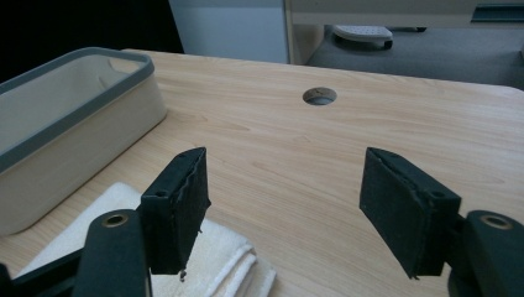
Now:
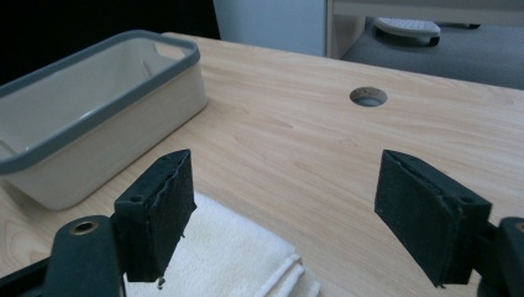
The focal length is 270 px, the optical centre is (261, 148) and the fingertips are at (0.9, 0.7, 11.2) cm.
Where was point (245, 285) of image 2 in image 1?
[200, 280]
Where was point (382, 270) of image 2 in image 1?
[334, 252]
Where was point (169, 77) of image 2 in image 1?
[123, 89]
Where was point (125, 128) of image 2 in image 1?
[79, 143]
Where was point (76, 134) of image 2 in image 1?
[24, 151]
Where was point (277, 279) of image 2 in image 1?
[229, 269]
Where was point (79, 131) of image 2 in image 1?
[30, 148]
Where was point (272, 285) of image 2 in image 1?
[224, 275]
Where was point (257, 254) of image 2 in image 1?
[210, 249]
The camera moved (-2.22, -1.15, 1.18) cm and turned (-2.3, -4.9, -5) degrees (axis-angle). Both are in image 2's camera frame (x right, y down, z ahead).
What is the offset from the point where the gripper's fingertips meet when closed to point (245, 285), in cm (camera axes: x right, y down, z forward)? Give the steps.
Match in image 1: (200, 280)
Lens distortion: small
Corrected for the turn = (200, 280) rotated by (2.3, 4.9, 5) degrees = (214, 260)
Parallax in x = 214 - 245 = -31 px
Pixels from centre = 214 - 261 = -47 px
Depth = (focal length * move right - pixels from centre * move ahead) / parallax = (270 * (-2.22) - (-47) * 1.18) / (-31) = (-599.4 - (-55.46)) / (-31) = -543.94 / (-31) = 17.5 cm
Right of the camera = (x - centre x) * depth / focal length = (245 - 261) * 17.5 / 270 = -1.0 cm
Down from the camera = (y - centre y) * depth / focal length = (285 - 148) * 17.5 / 270 = 8.9 cm
Offset = (right, down, depth) - fingertips = (-1.0, 8.9, 17.5) - (0.9, 0.7, 11.2) = (-1.9, 8.2, 6.3) cm
Is that point where the fingertips would close? no
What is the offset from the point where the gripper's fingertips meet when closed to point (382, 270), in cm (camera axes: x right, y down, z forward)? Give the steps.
Match in image 1: (334, 252)
Lens distortion: small
Corrected for the turn = (334, 252) rotated by (2.3, 4.9, 5) degrees = (349, 249)
Parallax in x = 349 - 382 = -33 px
Pixels from centre = 349 - 261 = 88 px
Depth = (focal length * move right - pixels from centre * move ahead) / parallax = (270 * (-2.22) - 88 * 1.18) / (-33) = (-599.4 - 103.84) / (-33) = -703.24 / (-33) = 21.3 cm
Right of the camera ~ 9.7 cm
Down from the camera ~ 9.7 cm
Offset = (right, down, depth) - fingertips = (9.7, 9.7, 21.3) - (0.9, 0.7, 11.2) = (8.8, 9.0, 10.1) cm
Is that point where the fingertips would close? no
